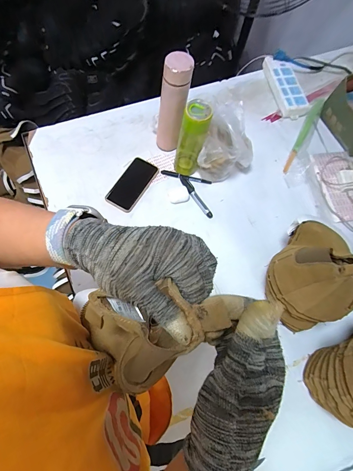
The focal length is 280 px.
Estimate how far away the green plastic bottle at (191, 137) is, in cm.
69.6
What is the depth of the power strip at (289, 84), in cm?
88.4
